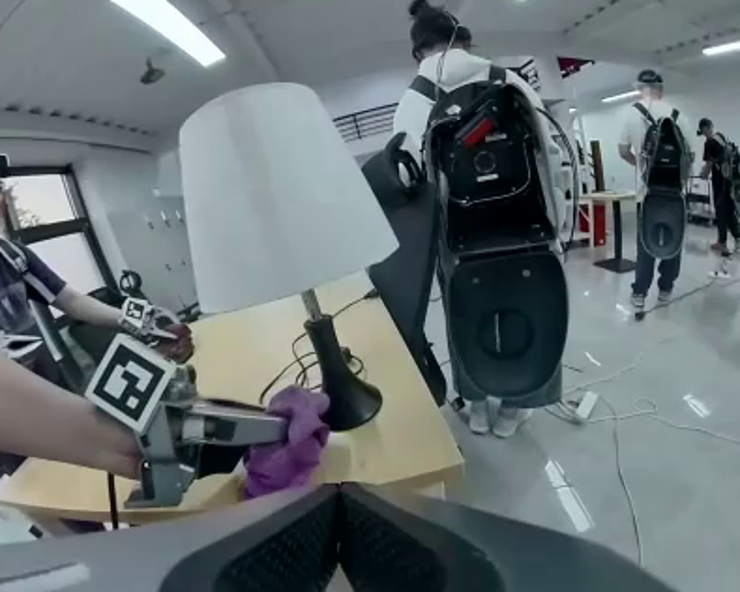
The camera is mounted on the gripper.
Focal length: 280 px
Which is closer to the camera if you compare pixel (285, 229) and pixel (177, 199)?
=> It looks like pixel (285, 229) is nearer.
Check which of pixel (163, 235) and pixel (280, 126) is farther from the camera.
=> My answer is pixel (163, 235).
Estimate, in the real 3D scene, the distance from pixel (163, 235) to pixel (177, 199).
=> Approximately 26.2 inches.
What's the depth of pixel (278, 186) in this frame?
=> Its depth is about 7.9 inches.
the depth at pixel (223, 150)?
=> Estimated at 7.6 inches.
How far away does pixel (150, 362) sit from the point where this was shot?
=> I'd say 7.9 inches.
